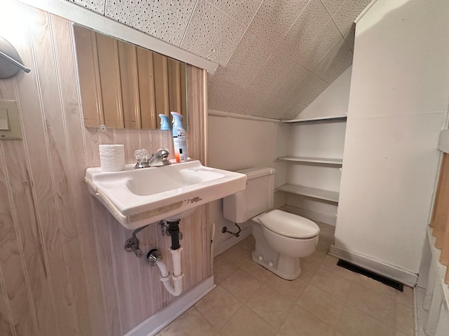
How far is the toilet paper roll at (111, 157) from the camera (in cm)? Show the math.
Edge pixels: (111, 144), (111, 171)
True span ≈ 11.3 cm
Apparent span = 171 − 144 = 27 px
Focal length ≈ 180 px
Depth = focal length × true span ÷ apparent span = 180 × 11.3 ÷ 27 = 75.3 cm
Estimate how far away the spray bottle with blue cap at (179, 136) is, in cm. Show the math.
Edge pixels: (176, 112), (181, 161)
True span ≈ 27.1 cm
Apparent span = √((181 − 176)² + (161 − 112)²) = 49 px
Depth = focal length × true span ÷ apparent span = 180 × 27.1 ÷ 49 = 99.6 cm
